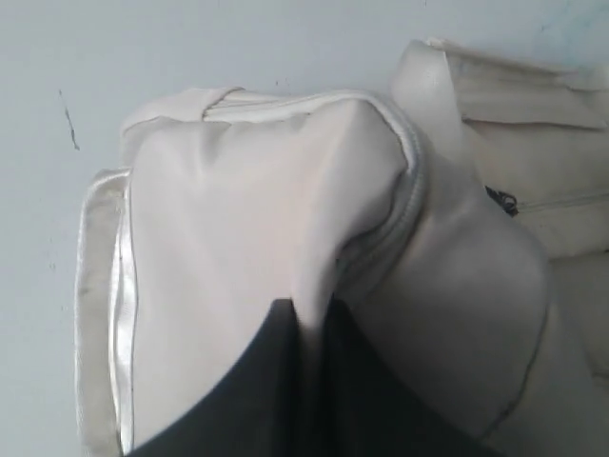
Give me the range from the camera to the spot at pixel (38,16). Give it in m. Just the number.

0.326

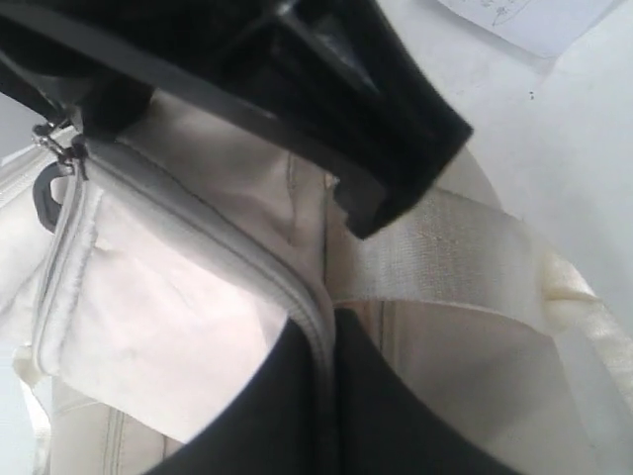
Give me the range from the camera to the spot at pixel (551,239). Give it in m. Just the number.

0.267

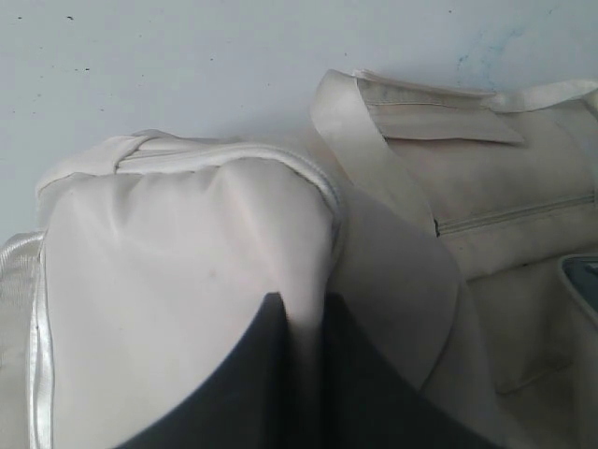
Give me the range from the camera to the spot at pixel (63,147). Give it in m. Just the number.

0.306

